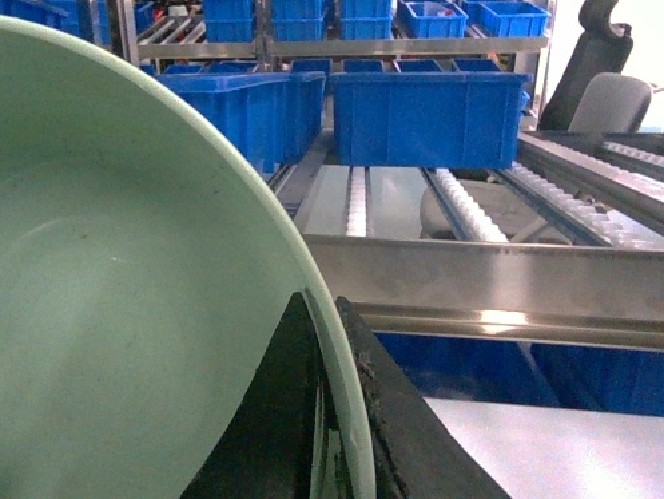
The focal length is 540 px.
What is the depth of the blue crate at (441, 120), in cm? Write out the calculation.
Real size ≈ 33.1 cm
Edges: (334, 120), (519, 120)
Apparent size = 519 - 334 = 185 px
Distance = focal length * real size / apparent size = 540 * 33.1 / 185 = 96.6 cm
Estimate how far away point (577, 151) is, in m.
1.272
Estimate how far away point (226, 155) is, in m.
0.068
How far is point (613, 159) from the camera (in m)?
1.238
